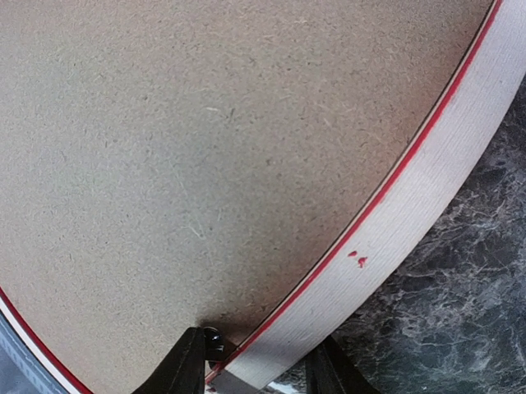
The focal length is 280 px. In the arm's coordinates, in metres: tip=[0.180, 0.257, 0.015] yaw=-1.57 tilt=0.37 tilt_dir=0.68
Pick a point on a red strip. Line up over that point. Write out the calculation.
Red strip: pixel (454, 88)
Where the gripper would land: (256, 340)
Error right in the image ≈ 0.058 m
Error up in the image ≈ 0.086 m
Image right, in the arm's axes = (cos(yaw), sin(yaw)) = (cos(-1.57), sin(-1.57)) = (0.001, -1.000)
Image up, in the arm's axes = (-sin(yaw), cos(yaw)) = (1.000, 0.001)
Move = error right * image right + error up * image up = 0.058 * (0.001, -1.000) + 0.086 * (1.000, 0.001) = (0.086, -0.058) m
Target = tip + move = (0.180, 0.257) + (0.086, -0.058) = (0.266, 0.199) m
Length of the move = sqrt(0.086^2 + (-0.058)^2) = 0.104 m
Lined up already (within 0.02 m)? 0.104 >= 0.02, so no
